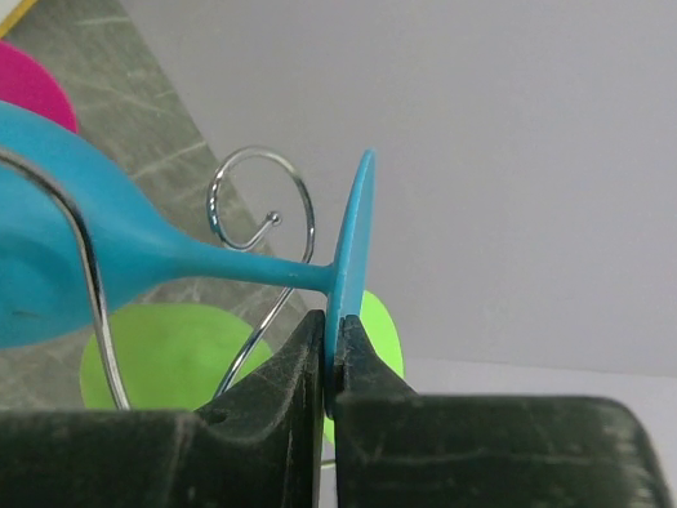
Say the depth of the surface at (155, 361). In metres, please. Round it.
0.27
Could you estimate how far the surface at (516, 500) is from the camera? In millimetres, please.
29
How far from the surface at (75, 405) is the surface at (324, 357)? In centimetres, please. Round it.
44
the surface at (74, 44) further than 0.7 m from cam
No
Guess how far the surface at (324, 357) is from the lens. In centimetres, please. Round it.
12
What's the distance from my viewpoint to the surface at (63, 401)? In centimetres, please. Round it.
46
